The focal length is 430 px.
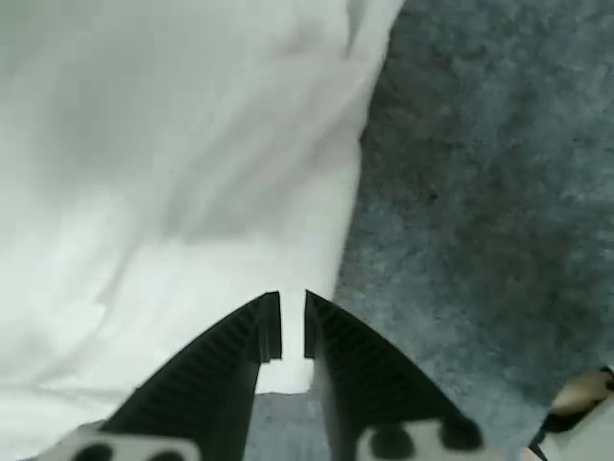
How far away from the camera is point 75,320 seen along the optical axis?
0.525ft

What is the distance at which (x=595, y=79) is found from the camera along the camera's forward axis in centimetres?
14.5

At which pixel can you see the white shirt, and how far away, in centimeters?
(174,163), 14.8 centimeters

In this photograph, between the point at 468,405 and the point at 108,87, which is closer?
the point at 108,87

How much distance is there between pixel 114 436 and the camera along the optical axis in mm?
76

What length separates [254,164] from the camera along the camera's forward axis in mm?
149

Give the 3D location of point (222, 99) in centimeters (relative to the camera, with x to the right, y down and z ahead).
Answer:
(-2.7, -4.3, 14.2)

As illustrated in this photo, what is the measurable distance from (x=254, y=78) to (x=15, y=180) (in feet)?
0.292

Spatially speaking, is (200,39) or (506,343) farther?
(506,343)

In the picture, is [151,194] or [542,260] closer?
[151,194]

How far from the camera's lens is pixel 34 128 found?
142mm

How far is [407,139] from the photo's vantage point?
0.150 meters

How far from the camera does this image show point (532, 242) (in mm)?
168

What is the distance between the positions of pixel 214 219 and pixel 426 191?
77 millimetres

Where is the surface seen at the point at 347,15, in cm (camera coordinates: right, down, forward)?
(1.3, -6.6, 13.3)

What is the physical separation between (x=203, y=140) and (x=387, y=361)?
0.304ft

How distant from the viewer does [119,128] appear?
144 millimetres

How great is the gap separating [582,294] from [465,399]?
6.8 centimetres
